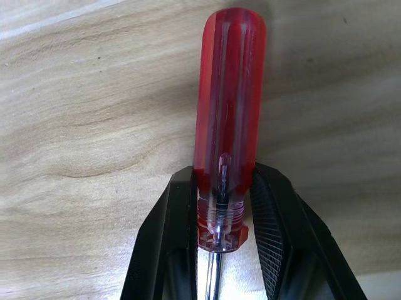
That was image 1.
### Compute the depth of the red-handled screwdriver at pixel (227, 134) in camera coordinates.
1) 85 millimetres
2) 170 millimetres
1

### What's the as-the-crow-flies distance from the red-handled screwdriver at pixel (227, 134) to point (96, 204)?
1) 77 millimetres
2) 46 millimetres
1

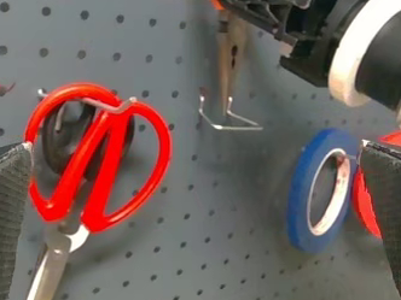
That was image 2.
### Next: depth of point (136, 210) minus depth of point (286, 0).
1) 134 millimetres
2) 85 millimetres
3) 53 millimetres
2

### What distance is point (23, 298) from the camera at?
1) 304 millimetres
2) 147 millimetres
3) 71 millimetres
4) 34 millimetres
1

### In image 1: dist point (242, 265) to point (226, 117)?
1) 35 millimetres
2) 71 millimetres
2

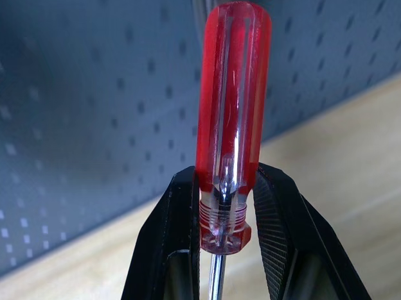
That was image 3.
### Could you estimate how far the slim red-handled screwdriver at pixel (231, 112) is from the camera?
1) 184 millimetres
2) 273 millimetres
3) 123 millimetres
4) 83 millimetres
4

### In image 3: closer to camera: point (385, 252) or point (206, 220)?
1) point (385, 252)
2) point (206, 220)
2

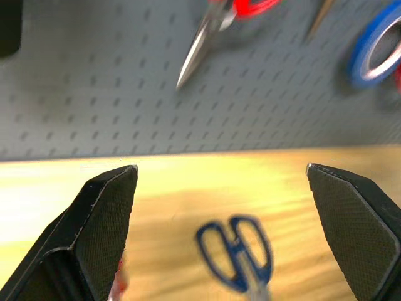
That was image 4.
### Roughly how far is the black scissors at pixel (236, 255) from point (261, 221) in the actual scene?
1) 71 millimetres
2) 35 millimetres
1

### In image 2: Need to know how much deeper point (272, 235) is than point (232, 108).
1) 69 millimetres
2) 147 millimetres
1

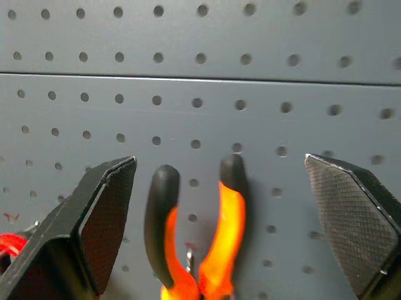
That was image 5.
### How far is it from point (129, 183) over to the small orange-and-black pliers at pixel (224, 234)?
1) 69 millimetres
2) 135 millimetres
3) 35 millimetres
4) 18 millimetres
1

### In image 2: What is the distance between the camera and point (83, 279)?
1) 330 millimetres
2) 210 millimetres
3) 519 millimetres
1

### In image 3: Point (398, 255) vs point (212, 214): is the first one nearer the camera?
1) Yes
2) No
2

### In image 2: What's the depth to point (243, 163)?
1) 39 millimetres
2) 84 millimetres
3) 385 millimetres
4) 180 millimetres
3

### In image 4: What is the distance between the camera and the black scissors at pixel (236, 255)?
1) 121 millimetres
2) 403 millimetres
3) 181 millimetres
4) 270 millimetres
4

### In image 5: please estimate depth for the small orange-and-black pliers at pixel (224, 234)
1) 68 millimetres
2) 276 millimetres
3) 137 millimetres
3

